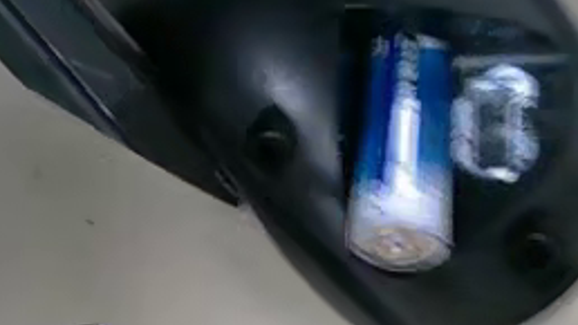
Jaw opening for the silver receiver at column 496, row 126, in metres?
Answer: about 0.012 m
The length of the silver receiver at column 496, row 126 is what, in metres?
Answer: about 0.018 m
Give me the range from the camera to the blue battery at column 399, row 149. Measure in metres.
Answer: about 0.133 m
